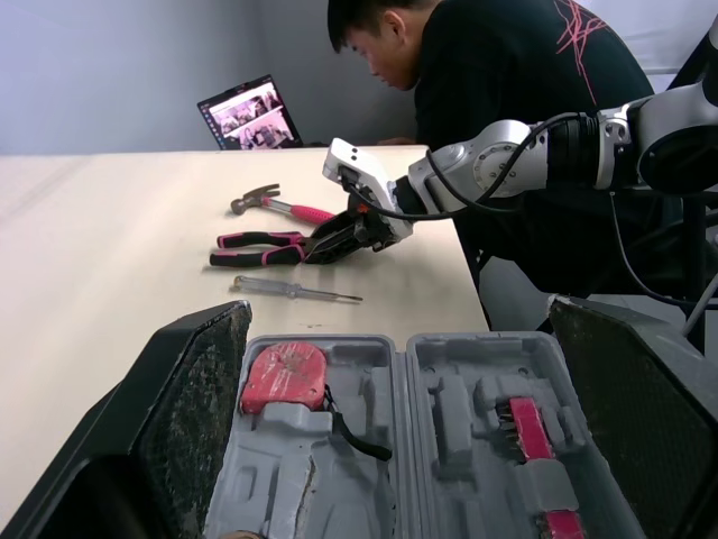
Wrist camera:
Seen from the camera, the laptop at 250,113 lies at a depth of 1030mm.
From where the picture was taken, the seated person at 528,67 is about 704mm away.
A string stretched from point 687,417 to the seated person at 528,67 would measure 764mm.
